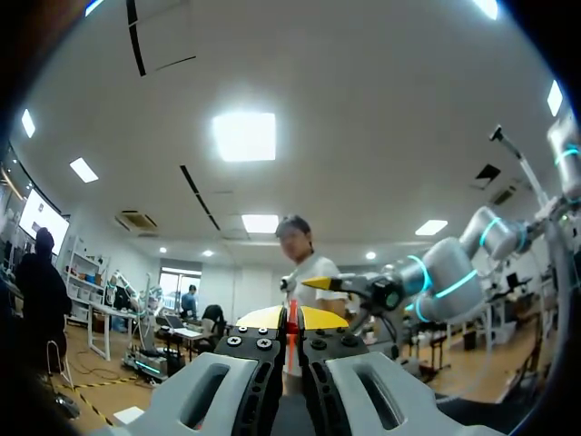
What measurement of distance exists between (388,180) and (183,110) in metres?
2.592

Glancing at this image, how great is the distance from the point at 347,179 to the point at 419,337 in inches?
138.31

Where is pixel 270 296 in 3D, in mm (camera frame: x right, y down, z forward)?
(-634, 1851, 4681)

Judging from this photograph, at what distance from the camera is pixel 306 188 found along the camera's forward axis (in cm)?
254.3

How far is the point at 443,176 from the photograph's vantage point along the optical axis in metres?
2.203

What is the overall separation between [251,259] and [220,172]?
295.7 centimetres

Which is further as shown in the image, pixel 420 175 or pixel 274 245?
pixel 274 245

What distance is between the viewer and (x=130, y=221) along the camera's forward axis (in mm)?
2999

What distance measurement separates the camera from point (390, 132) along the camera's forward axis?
5.532 ft

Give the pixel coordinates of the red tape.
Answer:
[292,335]

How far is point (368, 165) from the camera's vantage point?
2.159 metres

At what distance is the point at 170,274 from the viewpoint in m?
4.818

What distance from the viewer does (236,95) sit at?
4.394 feet

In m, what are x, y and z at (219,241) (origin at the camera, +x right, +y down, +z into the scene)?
(-1.578, 0.348, 3.803)

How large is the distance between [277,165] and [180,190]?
4.835ft

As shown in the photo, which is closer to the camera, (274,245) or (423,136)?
(423,136)

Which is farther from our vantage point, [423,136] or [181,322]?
[181,322]

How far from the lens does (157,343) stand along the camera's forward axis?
2.913m
